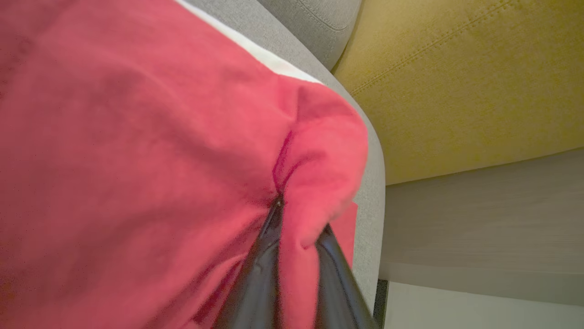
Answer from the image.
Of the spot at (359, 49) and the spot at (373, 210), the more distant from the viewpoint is the spot at (359, 49).
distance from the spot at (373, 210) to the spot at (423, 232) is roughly 27.1 cm
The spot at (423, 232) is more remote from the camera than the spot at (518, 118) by 17.2 cm.
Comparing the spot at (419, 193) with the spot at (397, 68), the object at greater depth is the spot at (419, 193).
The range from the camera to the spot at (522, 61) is 24.1 cm.
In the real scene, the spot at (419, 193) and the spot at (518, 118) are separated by 24.0 cm, point to point.
